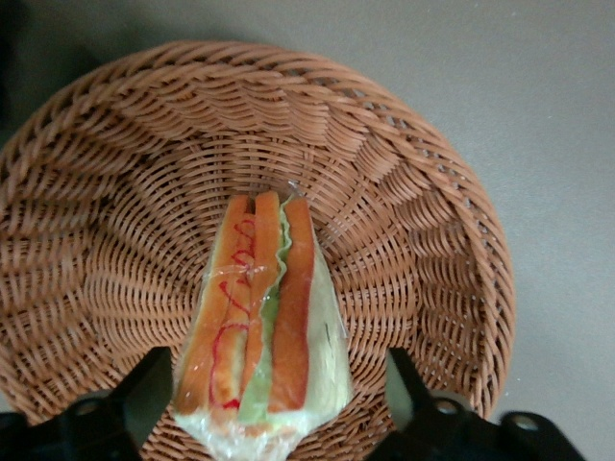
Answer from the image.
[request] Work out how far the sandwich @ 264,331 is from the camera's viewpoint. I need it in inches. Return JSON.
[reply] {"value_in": 5}
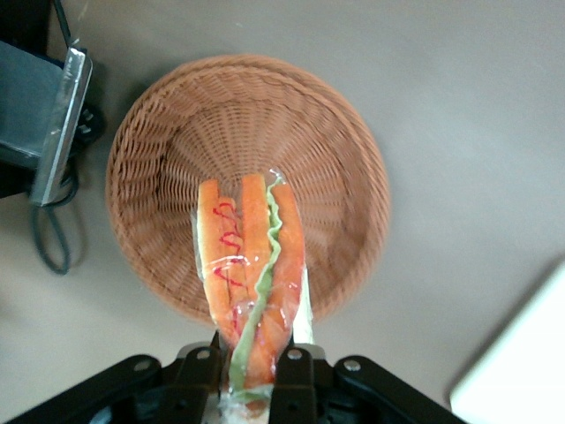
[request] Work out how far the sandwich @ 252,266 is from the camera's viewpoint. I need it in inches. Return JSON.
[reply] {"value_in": 5}
